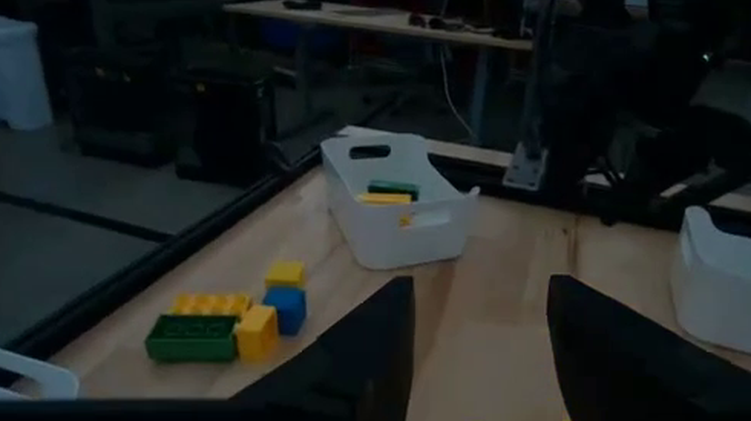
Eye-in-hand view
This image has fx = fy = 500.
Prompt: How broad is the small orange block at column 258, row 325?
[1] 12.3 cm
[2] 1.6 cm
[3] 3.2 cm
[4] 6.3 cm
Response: 3

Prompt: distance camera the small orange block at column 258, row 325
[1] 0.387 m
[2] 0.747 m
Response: 1

